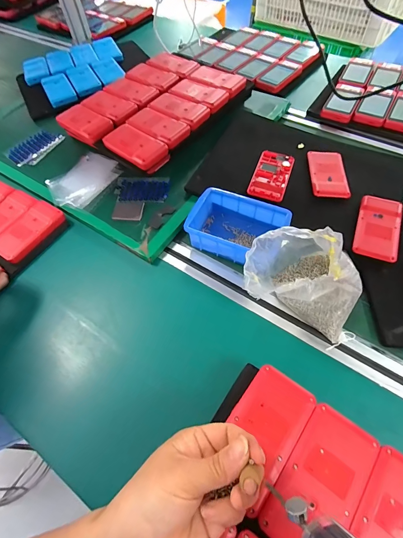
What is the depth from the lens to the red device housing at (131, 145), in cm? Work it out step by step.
Edges: (110, 132), (164, 163)
True size across the view ~ 11.4 cm
Size in pixels = sqrt((164 - 110)**2 + (163 - 132)**2) = 62 px
Focal length ~ 290 px
Depth = focal length * true size / size in pixels = 290 * 11.4 / 62 = 53.3 cm
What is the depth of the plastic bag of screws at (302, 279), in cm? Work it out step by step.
Edges: (254, 239), (357, 301)
True size across the view ~ 15.7 cm
Size in pixels = sqrt((357 - 254)**2 + (301 - 239)**2) = 120 px
Depth = focal length * true size / size in pixels = 290 * 15.7 / 120 = 37.9 cm
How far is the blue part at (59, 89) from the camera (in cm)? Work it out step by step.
Edges: (52, 75), (66, 105)
True size across the view ~ 8.1 cm
Size in pixels = sqrt((66 - 52)**2 + (105 - 75)**2) = 33 px
Depth = focal length * true size / size in pixels = 290 * 8.1 / 33 = 71.2 cm
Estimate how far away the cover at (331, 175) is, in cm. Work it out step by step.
Edges: (328, 152), (328, 198)
True size across the view ~ 8.3 cm
Size in pixels = 198 - 152 = 46 px
Depth = focal length * true size / size in pixels = 290 * 8.3 / 46 = 52.3 cm
